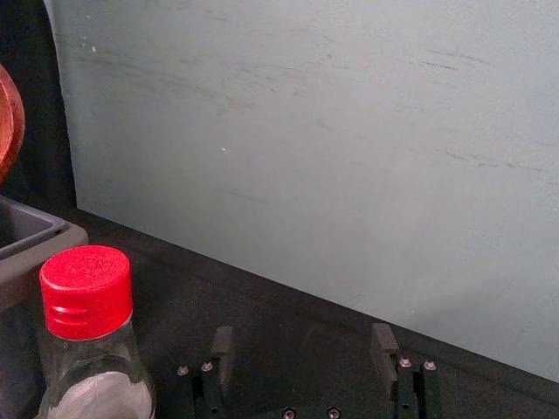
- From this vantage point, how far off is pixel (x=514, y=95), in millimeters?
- Around 512mm.
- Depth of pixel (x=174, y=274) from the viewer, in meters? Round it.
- The depth is 0.41m.
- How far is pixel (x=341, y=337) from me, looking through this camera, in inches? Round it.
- It's about 14in away.
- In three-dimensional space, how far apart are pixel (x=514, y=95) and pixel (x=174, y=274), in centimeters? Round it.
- Best guess: 55cm.
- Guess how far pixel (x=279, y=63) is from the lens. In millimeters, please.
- Depth: 610mm.
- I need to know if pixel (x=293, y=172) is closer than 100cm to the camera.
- Yes.
